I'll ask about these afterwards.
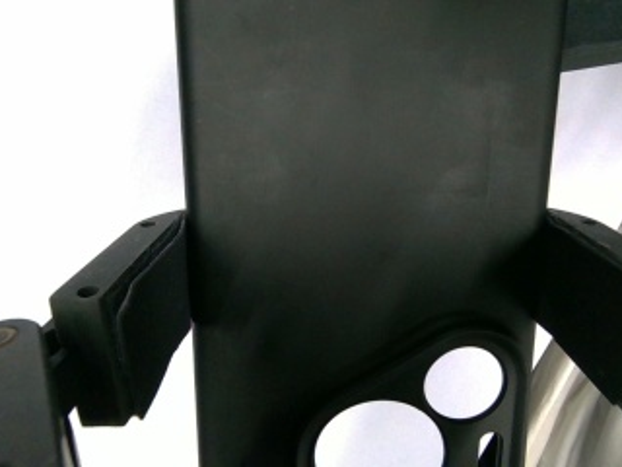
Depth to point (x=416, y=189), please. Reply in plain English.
Looks like 79 mm.

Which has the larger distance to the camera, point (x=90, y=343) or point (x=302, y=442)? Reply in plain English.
Point (x=302, y=442) sits farther back.

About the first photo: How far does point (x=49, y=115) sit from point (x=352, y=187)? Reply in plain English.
Looks like 151 mm.

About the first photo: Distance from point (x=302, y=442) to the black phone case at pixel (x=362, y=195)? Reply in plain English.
54 mm or so.

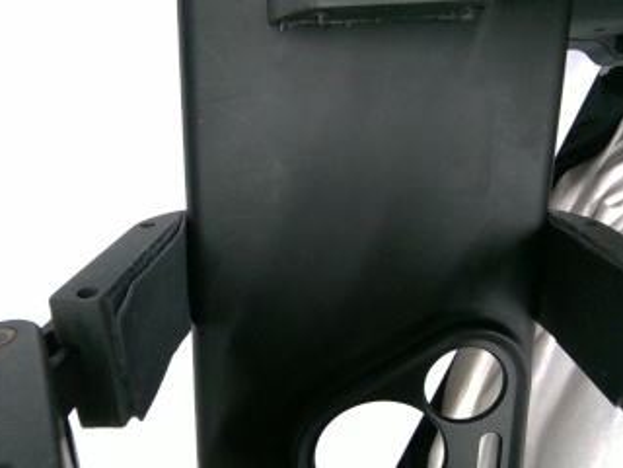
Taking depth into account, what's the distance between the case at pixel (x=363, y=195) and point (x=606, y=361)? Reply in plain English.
That's roughly 53 mm.

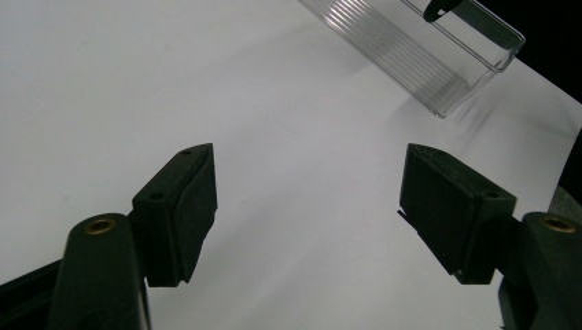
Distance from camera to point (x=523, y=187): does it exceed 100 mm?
yep

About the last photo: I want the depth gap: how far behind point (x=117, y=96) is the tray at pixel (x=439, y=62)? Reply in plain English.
About 152 mm further away.

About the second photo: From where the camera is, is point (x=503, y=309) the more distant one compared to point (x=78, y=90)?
nope

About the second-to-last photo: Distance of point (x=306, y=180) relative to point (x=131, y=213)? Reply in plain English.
My estimate is 113 mm.

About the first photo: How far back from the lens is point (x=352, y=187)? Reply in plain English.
Point (x=352, y=187) sits about 79 mm away.

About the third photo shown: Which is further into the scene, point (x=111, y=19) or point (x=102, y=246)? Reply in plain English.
It would be point (x=111, y=19).

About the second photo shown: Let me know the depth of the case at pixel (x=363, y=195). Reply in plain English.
I'd estimate 79 mm.

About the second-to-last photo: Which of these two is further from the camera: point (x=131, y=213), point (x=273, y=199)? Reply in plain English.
Point (x=131, y=213), by depth.

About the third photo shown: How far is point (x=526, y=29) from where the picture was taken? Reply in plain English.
Somewhere near 480 mm.

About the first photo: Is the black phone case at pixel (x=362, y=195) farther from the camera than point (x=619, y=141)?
nope

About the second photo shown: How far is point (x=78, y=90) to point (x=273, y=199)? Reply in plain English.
Around 119 mm.

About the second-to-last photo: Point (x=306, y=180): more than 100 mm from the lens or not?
nope

